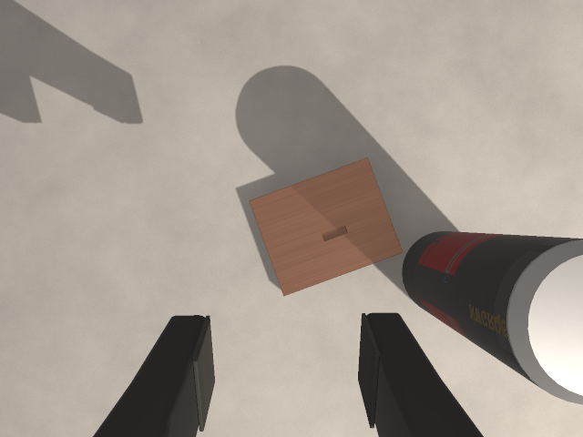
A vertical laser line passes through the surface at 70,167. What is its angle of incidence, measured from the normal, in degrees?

0

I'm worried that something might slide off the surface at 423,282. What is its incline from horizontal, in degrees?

90

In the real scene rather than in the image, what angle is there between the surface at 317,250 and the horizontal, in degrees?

0

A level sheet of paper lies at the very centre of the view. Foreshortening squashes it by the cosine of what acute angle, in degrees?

1

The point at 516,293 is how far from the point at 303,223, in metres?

0.136

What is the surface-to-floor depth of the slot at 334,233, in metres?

0.004

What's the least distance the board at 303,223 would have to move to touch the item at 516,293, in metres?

0.004

